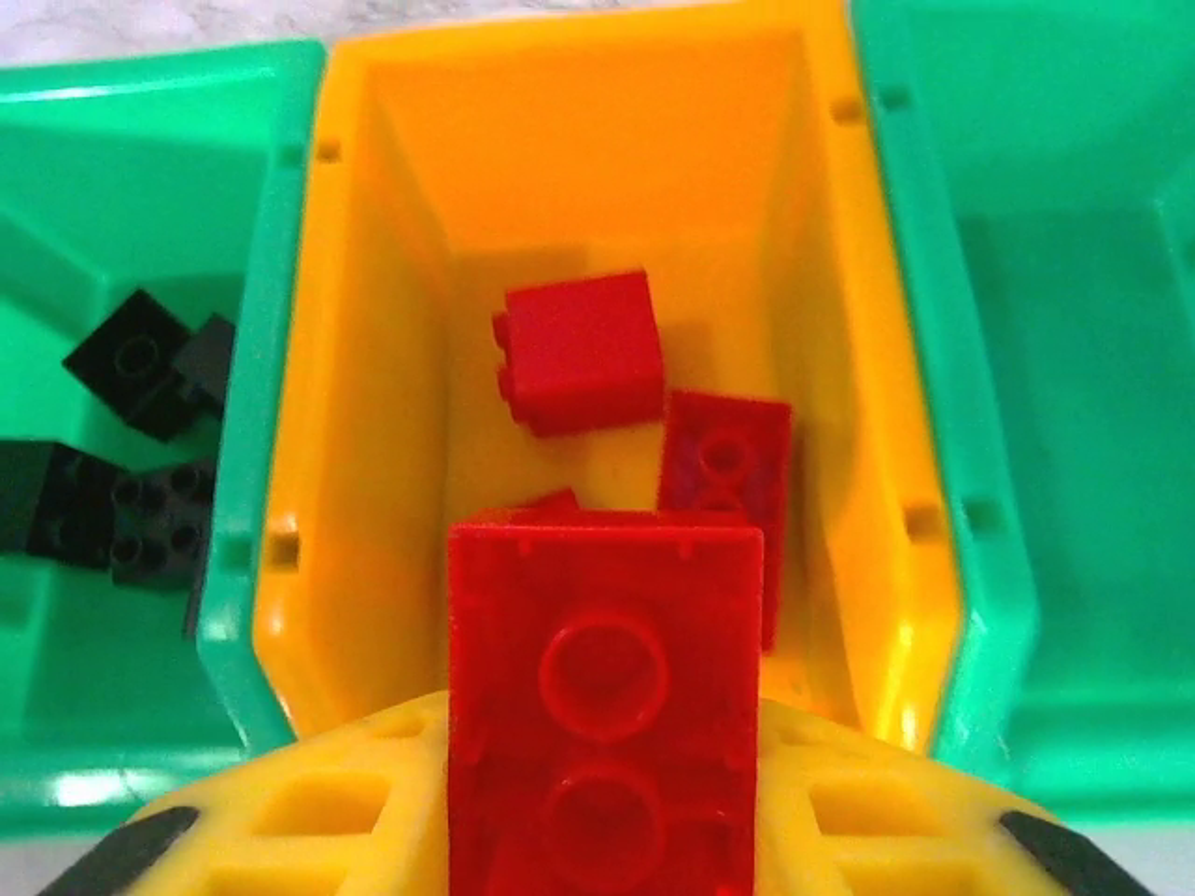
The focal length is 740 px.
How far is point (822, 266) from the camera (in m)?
0.161
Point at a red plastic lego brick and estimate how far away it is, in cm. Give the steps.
Location: (604, 719)
Opposite edges: (449, 696), (757, 696)
Size in pixels = 757 − 449 = 308 px
Physical size ≈ 2.7 cm
Depth = focal length × physical size ÷ size in pixels = 740 × 2.7 ÷ 308 = 6.5 cm
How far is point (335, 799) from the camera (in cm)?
6.9
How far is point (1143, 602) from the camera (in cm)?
19.1
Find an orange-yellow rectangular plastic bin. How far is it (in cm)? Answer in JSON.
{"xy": [372, 280], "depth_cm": 16.7}
